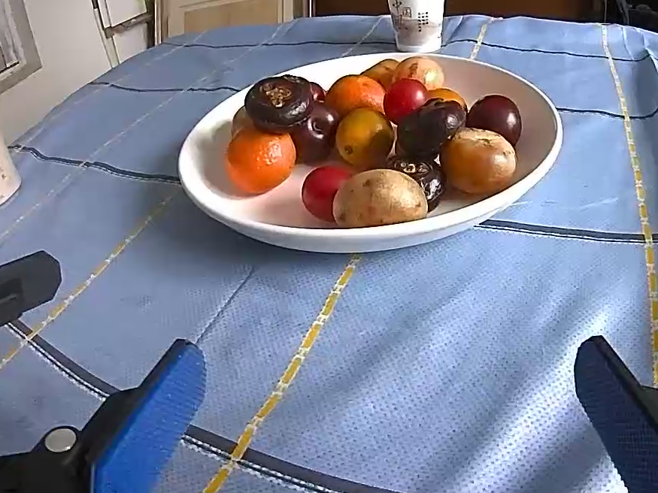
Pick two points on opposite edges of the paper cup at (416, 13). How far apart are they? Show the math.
Physical size: about 6.2 cm
Edge pixels: (389, 13), (444, 13)
Size in the image = 444 - 389 = 55 px
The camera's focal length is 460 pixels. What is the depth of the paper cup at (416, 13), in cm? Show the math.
Distance = focal length * physical size / size in the image = 460 * 6.2 / 55 = 51.9 cm
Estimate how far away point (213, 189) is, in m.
0.28
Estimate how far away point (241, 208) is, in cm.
27.3
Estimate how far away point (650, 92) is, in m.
0.38
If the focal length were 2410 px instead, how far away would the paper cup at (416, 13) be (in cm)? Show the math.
Distance = focal length * physical size / size in the image = 2410 * 6.2 / 55 = 271.7 cm
